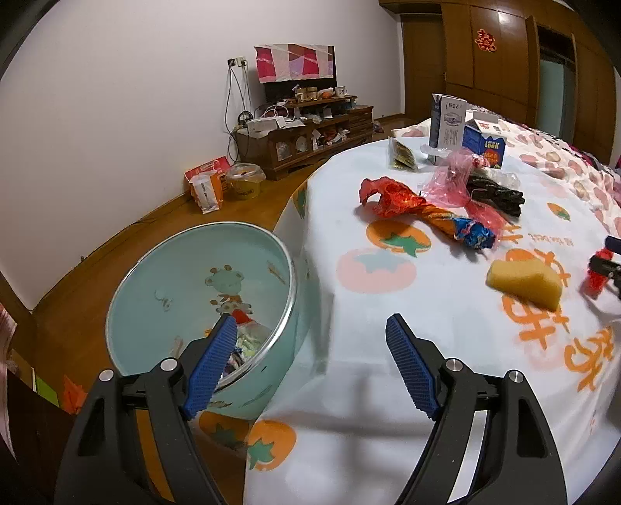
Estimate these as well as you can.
depth reading for the dark wrapper at pixel column 495, row 194: 24.5 cm
distance point column 443, row 406 to the dark wrapper at pixel column 495, row 194: 31.0 cm
range offset the pale green bin at pixel column 202, row 295 behind point column 424, row 275: 16.4 cm
deeper of the pink plastic bag at pixel column 450, row 183 and point column 327, row 117: Point column 327, row 117
